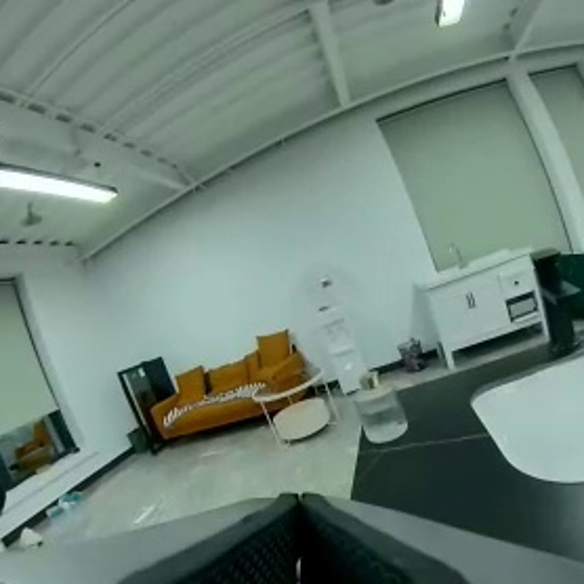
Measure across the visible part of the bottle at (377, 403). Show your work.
Physical size ≈ 10.7 cm
Opposite edges: (367, 374), (390, 440)
Size in pixels = √((390 − 367)² + (440 − 374)²) = 70 px
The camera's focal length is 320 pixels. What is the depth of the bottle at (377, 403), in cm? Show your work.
Depth = focal length × physical size ÷ size in pixels = 320 × 10.7 ÷ 70 = 48.9 cm
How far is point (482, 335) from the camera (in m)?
2.581
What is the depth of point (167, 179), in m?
2.961
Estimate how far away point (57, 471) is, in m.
2.858
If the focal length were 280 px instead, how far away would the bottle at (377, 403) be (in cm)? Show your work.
Depth = focal length × physical size ÷ size in pixels = 280 × 10.7 ÷ 70 = 42.8 cm
